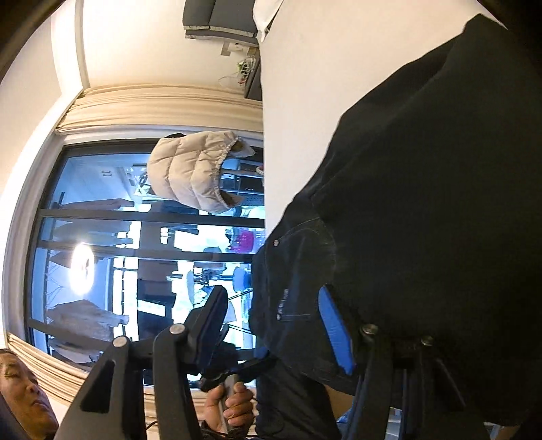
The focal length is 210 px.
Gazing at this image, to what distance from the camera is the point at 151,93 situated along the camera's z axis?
4.441 ft

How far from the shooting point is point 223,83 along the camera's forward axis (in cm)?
168.9

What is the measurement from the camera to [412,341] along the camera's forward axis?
0.225ft

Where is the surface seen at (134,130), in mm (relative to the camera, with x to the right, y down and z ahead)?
(-1164, -899, 1334)

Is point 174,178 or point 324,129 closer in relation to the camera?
point 324,129

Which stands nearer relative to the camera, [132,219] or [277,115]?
[277,115]

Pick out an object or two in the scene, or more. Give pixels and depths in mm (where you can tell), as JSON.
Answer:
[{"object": "pants", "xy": [406, 220]}, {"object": "window", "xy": [101, 237]}, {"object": "beige puffer vest", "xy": [192, 169], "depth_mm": 1118}]

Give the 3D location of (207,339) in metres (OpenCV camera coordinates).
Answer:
(-0.027, 0.044, 0.079)

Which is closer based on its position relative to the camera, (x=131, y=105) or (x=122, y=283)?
(x=131, y=105)

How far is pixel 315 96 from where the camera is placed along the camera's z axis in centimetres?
28.0

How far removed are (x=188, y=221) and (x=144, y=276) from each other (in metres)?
1.41

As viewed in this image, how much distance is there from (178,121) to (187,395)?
5.925 feet

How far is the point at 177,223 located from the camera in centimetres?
142.9

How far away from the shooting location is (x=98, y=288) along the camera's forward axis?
2126 millimetres

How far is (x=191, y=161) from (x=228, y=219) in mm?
523

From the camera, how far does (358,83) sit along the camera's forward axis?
0.18m

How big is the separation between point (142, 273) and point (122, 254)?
4.374ft

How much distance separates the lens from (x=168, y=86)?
148.3 cm
